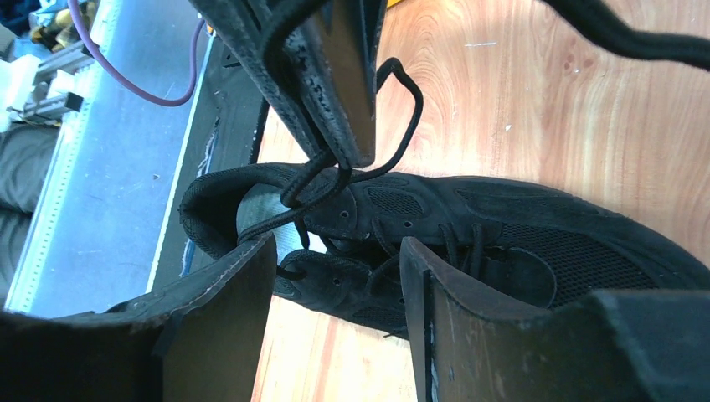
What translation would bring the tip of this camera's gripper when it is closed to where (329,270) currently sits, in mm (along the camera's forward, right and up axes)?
(10, -4, -13)

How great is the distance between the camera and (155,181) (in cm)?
46.1

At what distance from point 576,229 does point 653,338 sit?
140 mm

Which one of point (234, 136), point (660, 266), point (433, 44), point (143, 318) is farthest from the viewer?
point (234, 136)

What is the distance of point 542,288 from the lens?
14.2 centimetres

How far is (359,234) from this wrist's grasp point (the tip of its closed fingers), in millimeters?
18

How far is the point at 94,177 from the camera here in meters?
0.57

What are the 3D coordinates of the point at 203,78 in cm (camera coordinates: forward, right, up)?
(45.1, -18.6, 15.2)

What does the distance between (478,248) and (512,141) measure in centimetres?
11.1

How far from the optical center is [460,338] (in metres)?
0.07

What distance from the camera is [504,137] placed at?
0.777 ft

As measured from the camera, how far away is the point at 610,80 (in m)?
0.21

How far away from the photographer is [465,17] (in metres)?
0.27

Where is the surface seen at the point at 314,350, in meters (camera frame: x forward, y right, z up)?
(0.278, -0.029, -0.117)

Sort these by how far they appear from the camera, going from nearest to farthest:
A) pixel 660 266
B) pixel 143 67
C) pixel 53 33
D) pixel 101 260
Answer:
pixel 660 266 → pixel 101 260 → pixel 143 67 → pixel 53 33

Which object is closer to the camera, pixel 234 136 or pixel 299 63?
pixel 299 63

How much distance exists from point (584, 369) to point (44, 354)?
61 millimetres

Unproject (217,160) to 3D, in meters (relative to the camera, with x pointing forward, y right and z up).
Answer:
(0.400, -0.150, 0.043)

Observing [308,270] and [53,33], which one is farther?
[53,33]

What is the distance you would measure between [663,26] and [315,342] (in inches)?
11.95

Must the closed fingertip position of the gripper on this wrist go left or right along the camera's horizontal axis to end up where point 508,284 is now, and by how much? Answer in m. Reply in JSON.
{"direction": "right", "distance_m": 0.071}

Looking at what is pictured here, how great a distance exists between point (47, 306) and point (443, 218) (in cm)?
66.4

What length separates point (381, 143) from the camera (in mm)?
289

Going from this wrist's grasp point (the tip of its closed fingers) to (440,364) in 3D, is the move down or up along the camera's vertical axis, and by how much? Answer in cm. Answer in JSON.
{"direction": "down", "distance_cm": 1.9}

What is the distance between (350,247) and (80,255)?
1.799 ft

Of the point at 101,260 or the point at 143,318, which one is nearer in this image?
the point at 143,318

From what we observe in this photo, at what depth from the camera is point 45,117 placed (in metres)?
0.75
